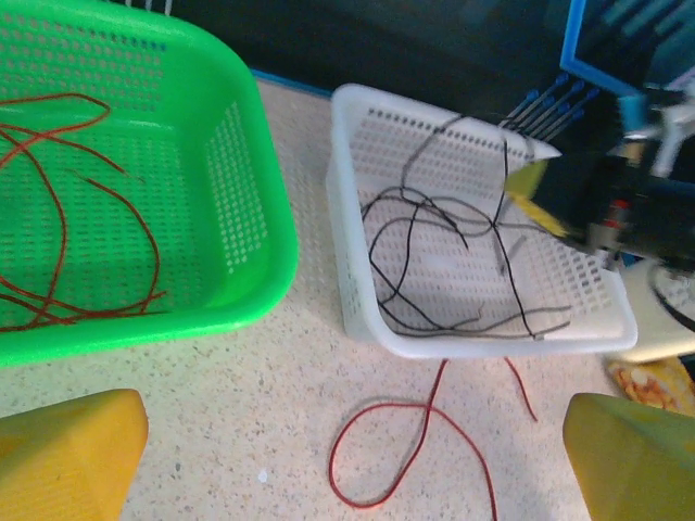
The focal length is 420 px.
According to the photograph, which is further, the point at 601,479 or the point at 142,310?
the point at 142,310

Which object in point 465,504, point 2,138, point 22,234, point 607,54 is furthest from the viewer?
point 607,54

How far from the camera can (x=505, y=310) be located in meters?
0.52

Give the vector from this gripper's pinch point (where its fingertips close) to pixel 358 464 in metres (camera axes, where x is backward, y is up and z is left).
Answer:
(-0.267, -0.140, -0.009)

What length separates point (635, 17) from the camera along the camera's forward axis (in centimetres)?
52.7

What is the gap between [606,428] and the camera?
79mm

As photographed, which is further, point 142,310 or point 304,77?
point 304,77

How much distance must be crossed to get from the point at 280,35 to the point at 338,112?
18.2 cm

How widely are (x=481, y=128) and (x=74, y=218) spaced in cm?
41.6

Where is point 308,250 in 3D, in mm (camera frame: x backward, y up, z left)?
(-429, 10, 39)

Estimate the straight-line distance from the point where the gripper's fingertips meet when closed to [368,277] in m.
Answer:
0.22

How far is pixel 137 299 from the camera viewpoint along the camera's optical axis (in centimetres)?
32.9

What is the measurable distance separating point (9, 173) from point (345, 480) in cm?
36.2

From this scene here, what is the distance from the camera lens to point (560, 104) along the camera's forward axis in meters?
0.66

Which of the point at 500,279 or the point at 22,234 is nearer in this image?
the point at 22,234

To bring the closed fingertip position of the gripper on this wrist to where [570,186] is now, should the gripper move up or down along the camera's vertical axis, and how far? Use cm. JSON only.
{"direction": "up", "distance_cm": 8.8}

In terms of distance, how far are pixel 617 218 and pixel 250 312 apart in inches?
9.62

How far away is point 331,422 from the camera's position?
36.4cm

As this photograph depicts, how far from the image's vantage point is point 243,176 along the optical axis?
0.34 m

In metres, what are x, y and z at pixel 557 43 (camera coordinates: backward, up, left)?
(-0.548, 0.283, -0.275)

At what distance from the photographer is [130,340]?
0.23 meters

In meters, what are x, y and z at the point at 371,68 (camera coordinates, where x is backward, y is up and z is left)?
(-0.549, 0.249, -0.032)

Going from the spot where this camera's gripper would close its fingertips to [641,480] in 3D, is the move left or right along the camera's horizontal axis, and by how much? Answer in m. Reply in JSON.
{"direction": "right", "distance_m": 0.048}

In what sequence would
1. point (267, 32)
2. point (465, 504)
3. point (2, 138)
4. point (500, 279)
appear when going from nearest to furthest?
point (2, 138)
point (465, 504)
point (267, 32)
point (500, 279)

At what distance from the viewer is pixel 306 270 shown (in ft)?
1.37

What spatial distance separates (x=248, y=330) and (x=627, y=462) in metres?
0.32

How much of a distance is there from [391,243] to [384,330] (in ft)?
0.62
